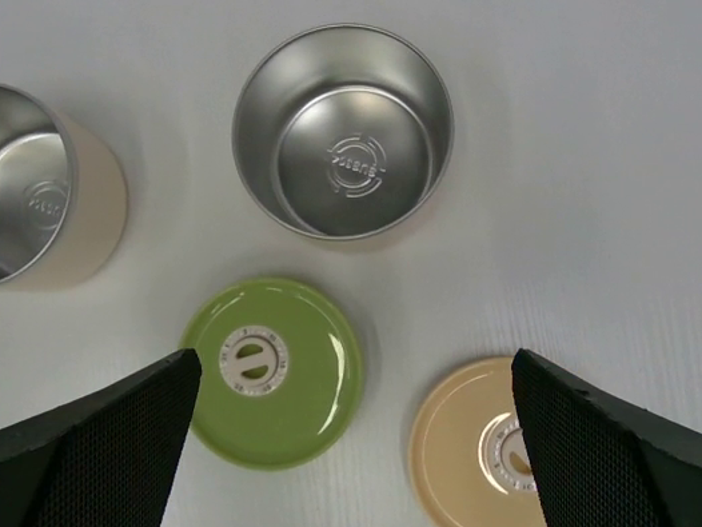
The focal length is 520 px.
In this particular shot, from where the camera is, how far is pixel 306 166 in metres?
0.330

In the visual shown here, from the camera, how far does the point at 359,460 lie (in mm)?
310

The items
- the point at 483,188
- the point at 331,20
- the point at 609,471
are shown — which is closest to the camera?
the point at 609,471

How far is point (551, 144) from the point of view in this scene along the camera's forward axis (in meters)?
0.321

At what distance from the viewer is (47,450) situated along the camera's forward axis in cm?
8.0

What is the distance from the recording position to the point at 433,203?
1.064 feet

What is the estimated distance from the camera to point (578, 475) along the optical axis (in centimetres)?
10.3

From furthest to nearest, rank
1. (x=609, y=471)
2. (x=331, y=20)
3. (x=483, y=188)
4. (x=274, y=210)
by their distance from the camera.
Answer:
(x=331, y=20) → (x=483, y=188) → (x=274, y=210) → (x=609, y=471)

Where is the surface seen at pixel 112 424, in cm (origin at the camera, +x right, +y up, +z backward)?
(-4.5, -3.1, -9.8)

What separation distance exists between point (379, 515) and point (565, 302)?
0.556 feet

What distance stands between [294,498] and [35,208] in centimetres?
25.0

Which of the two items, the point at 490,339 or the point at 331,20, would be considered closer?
the point at 490,339

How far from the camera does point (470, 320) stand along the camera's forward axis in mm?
314

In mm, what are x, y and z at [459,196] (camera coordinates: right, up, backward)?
(67, 41, -323)

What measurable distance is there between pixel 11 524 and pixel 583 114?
34.0cm

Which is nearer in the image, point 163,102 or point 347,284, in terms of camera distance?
point 347,284

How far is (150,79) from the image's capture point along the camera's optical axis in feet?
1.162

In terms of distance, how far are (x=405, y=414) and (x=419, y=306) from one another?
0.066m

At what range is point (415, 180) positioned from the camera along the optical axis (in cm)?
31.9

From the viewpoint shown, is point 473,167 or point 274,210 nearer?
point 274,210

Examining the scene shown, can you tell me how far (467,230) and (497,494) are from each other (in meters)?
0.157

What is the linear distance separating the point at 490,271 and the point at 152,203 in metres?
0.219

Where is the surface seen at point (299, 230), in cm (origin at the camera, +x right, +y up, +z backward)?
(-2.6, 1.7, -26.7)
